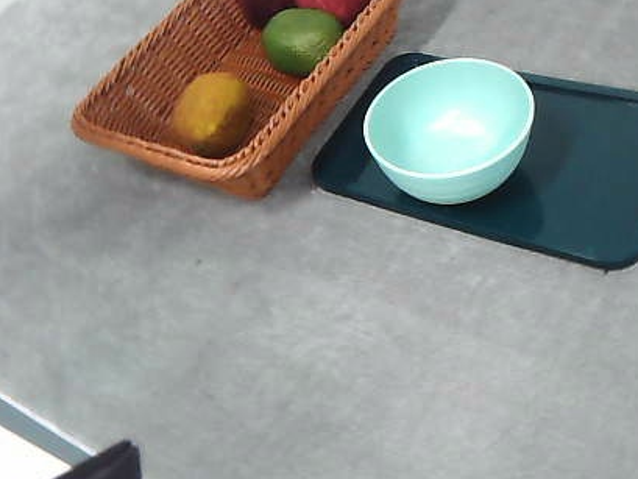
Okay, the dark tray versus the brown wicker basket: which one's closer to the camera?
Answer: The dark tray
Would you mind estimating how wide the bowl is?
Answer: Approx. 12.2 cm
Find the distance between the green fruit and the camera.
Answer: Approx. 58.3 cm
